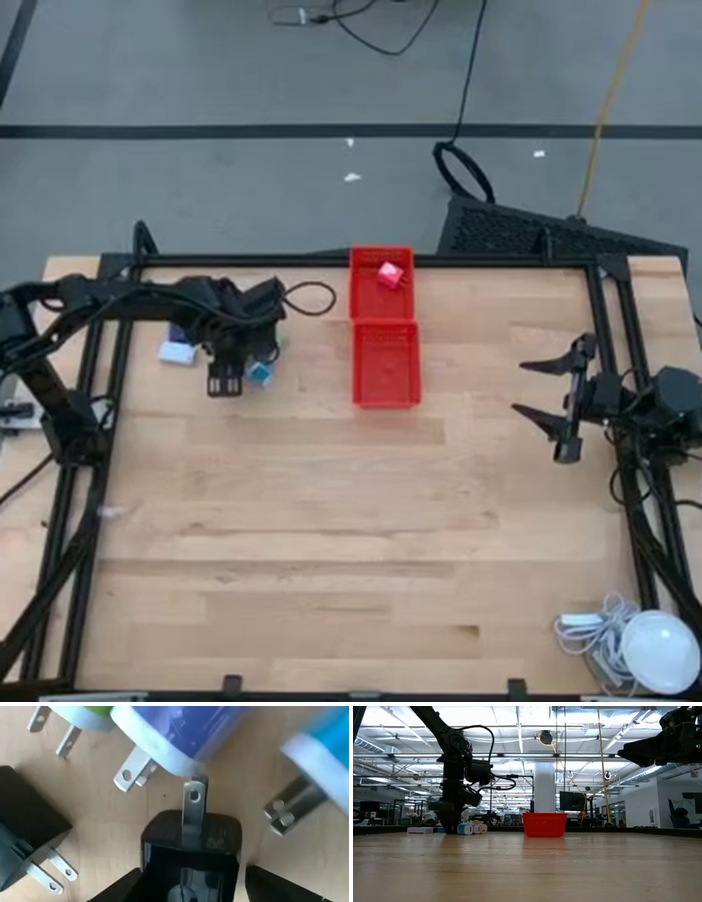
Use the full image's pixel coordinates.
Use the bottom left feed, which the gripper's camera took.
Tell me the gap between the fingertips and the black adapter at (192, 878). Measure in centimetres.
About 2 centimetres

